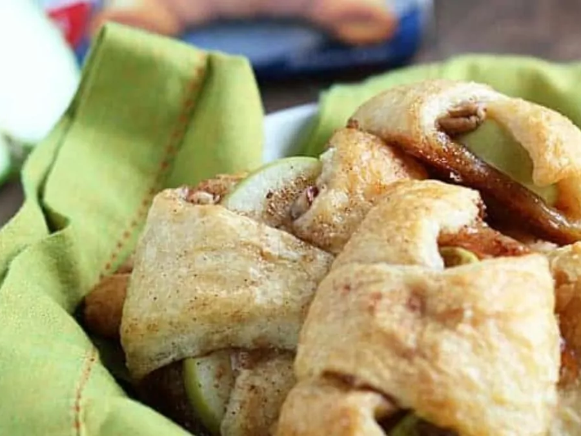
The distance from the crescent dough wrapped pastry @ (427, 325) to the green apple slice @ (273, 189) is 8.2 centimetres.
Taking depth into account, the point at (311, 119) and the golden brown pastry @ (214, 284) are 15.0 centimetres apart.
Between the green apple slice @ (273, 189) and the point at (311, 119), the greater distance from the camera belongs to the point at (311, 119).
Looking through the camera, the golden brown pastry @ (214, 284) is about 43.0 centimetres away.
